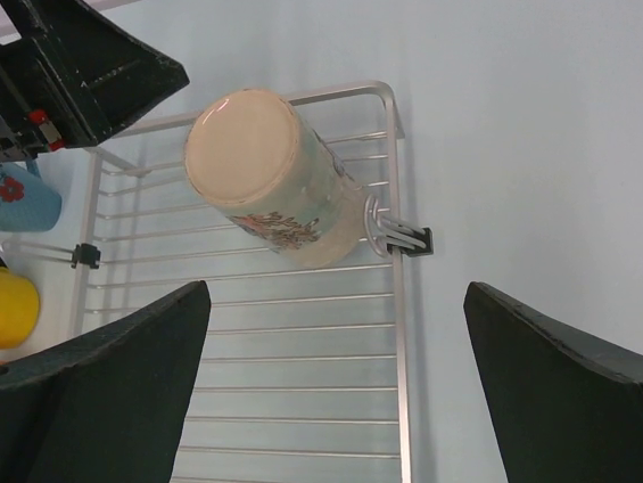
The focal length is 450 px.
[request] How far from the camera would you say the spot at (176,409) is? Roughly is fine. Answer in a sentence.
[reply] Its depth is about 125 mm.
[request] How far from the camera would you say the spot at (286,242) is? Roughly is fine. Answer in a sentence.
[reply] Its depth is about 313 mm.
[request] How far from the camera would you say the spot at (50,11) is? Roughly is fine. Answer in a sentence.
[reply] Its depth is about 201 mm.
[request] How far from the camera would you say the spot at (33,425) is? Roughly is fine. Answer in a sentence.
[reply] Its depth is about 69 mm.
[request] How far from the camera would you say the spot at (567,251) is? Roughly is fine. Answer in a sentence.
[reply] Its depth is about 356 mm.
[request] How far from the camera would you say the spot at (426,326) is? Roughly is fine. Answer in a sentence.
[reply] Its depth is about 376 mm.
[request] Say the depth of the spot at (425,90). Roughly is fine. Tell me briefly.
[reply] 429 mm from the camera.
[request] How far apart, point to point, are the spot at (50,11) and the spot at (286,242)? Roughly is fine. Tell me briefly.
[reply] Somewhere around 180 mm.
